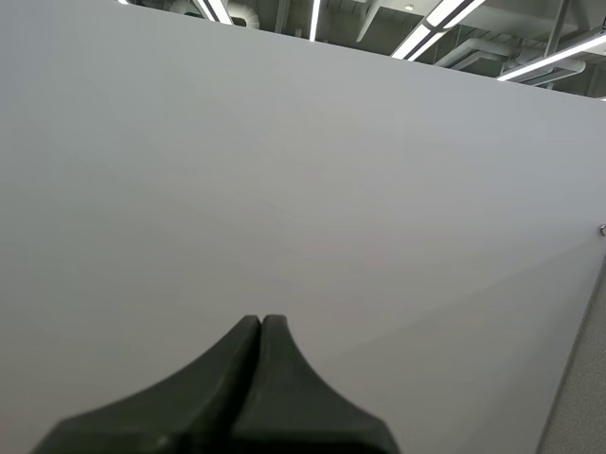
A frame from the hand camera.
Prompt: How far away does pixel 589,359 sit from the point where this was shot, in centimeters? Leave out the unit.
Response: 49

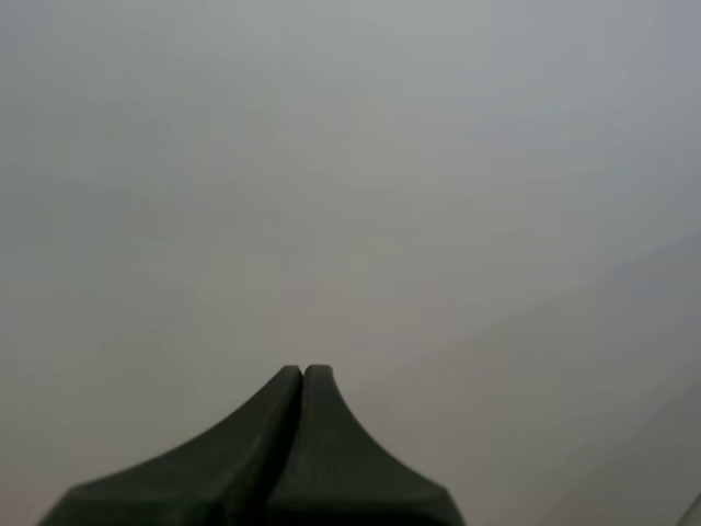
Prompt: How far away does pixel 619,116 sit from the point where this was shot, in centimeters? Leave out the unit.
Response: 29

